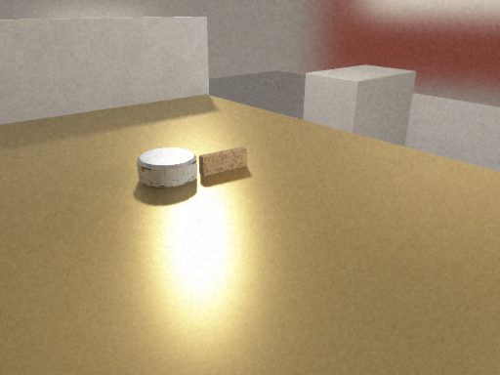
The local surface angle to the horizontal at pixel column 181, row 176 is 90 deg.
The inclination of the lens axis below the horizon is 23 deg.
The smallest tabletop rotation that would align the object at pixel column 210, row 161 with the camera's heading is 55 deg.
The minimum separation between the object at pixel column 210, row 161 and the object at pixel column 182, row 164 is 0.2 inches.
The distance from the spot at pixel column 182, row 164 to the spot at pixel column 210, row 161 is 2.3 inches.
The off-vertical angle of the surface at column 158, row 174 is 1 deg.
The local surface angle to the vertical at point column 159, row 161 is 88 deg.
